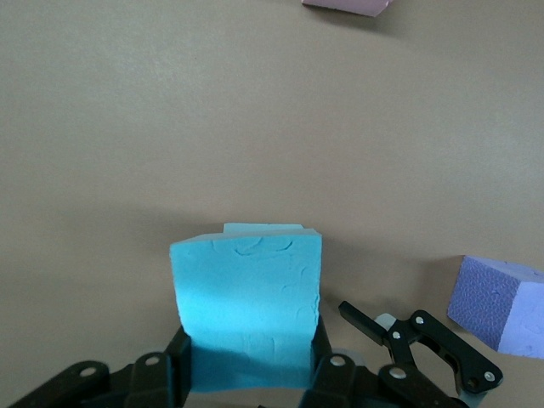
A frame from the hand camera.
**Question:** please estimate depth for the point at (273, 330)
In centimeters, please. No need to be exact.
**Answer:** 13

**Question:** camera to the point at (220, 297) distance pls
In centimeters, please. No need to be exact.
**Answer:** 12

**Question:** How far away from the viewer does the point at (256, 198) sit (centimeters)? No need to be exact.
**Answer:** 26

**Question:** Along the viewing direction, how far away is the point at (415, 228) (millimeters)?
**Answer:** 284

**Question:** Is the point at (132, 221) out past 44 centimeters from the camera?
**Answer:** no

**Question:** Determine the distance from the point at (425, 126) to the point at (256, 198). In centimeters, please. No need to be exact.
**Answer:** 15

